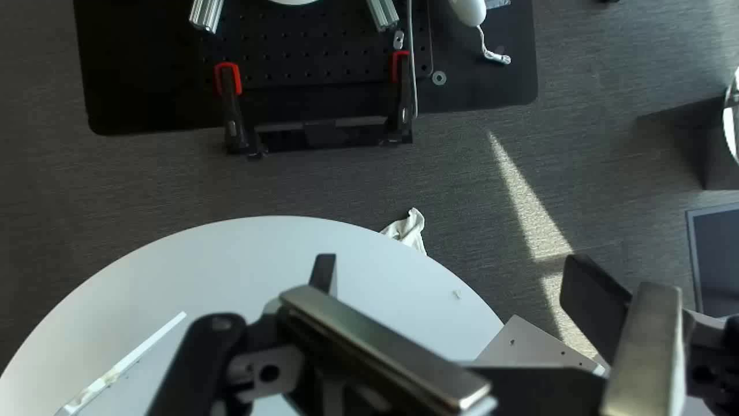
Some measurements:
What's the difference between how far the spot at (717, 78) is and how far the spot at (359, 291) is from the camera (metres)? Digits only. 0.97
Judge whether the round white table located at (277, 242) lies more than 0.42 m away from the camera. Yes.
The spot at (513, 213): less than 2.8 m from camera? Yes.
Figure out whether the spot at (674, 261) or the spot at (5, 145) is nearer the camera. spot at (5, 145)
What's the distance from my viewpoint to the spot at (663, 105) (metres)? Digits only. 1.69
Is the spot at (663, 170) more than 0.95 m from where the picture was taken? Yes.
